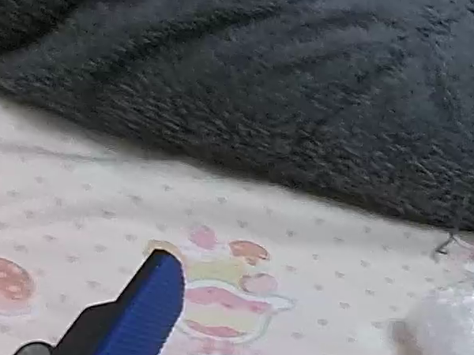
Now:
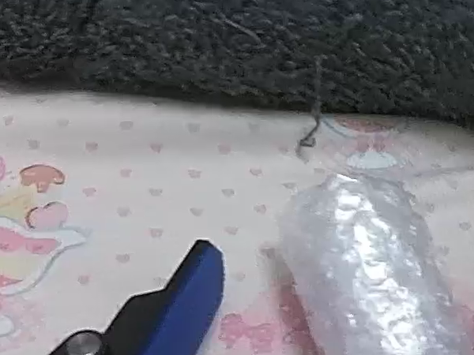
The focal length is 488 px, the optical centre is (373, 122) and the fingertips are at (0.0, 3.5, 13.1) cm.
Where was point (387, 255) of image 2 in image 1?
out of view
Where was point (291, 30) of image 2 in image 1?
[457, 176]
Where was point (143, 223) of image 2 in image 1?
[333, 297]
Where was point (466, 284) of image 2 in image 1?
out of view
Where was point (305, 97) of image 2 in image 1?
[445, 219]
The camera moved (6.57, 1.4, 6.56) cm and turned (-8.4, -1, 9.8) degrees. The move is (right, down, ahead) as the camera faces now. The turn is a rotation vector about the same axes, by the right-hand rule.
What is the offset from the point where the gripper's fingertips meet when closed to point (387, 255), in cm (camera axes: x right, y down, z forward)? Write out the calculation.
In image 1: out of view, so can't triangulate
Depth by eye ≈ 11.8 cm
Right of the camera = (x - centre x) · depth / focal length = (387 - 373) · 11.8 / 488 = 0.3 cm
Down from the camera = (y - centre y) · depth / focal length = (255 - 122) · 11.8 / 488 = 3.2 cm
Offset = (right, down, depth) - fingertips = (0.3, 3.2, 11.8) - (0.0, 3.5, 13.1) = (0.3, -0.3, -1.3) cm
Between the fingers? yes
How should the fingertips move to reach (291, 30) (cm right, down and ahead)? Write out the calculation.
In image 1: (457, 176)
Lens distortion: small
Without the rotation = (457, 176) rotated by (8.4, 1, -9.8) degrees = (467, 89)
Shift in x = 467 - 291 = 176 px
Pixels from centre = 467 - 373 = 94 px
Depth = (focal length · move right - pixels from centre · move ahead) / shift = (488 · 6.57 - 94 · 6.56) / 176 = (3206.16 - 616.64) / 176 = 2589.52 / 176 = 14.7 cm
Right of the camera = (x - centre x) · depth / focal length = (291 - 373) · 14.7 / 488 = -2.5 cm
Down from the camera = (y - centre y) · depth / focal length = (30 - 122) · 14.7 / 488 = -2.8 cm
Offset = (right, down, depth) - fingertips = (-2.5, -2.8, 14.7) - (0.0, 3.5, 13.1) = (-2.5, -6.3, 1.6) cm
Between the fingers? no
